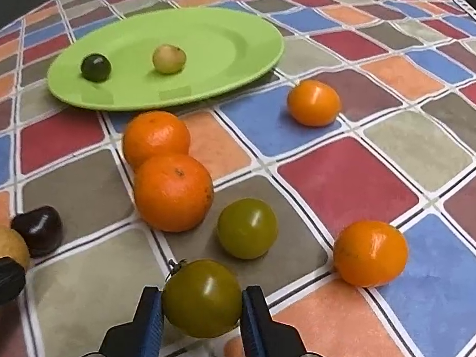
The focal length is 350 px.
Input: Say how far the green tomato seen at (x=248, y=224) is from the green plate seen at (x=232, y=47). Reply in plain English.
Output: 22.1 centimetres
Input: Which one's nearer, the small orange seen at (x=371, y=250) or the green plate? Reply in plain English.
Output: That would be the small orange.
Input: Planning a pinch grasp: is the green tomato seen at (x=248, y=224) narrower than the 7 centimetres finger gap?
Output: Yes
